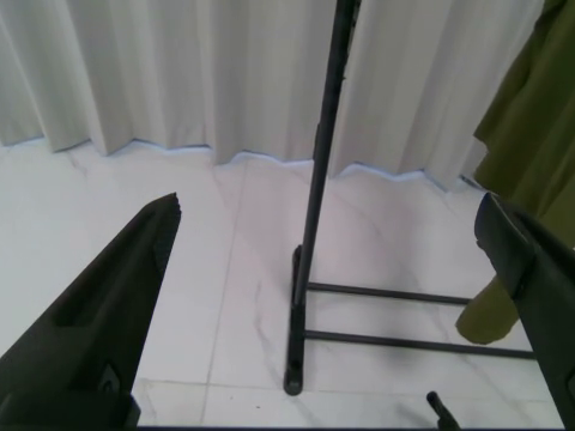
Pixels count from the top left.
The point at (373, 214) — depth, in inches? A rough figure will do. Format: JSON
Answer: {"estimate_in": 50}
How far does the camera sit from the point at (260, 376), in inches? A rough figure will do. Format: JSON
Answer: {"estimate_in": 33}
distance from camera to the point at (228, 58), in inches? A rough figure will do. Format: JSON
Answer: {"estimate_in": 47}
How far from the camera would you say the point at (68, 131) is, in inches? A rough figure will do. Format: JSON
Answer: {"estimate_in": 52}
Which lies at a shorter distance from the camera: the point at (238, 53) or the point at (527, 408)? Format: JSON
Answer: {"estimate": "point at (527, 408)"}
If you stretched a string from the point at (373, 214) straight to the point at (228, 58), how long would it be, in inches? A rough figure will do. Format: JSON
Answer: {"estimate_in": 26}
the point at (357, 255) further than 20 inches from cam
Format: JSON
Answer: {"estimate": true}
